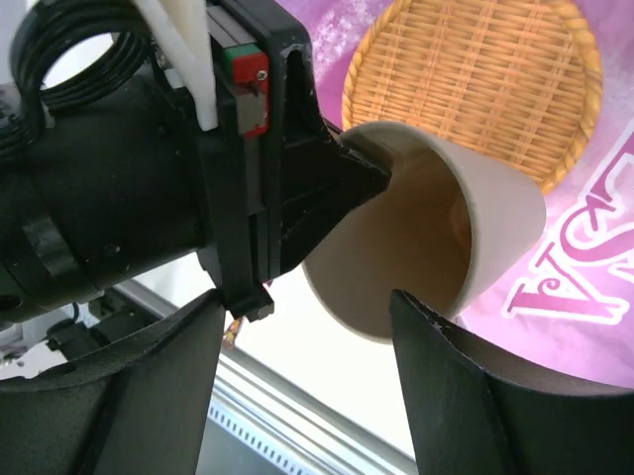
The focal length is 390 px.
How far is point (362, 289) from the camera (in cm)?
19.0
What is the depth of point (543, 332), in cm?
32.3
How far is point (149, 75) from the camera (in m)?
0.10
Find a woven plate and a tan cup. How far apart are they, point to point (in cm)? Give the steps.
Woven plate: at (500, 78), depth ≈ 27.3 cm
Tan cup: at (421, 227), depth ≈ 23.0 cm
Offset in the image plane ≈ 12.7 cm
Depth offset = 27.3 - 23.0 = 4.3 cm
Distance = √(offset in the image plane² + depth offset²) = √(12.7² + 4.3²) = 13.4 cm
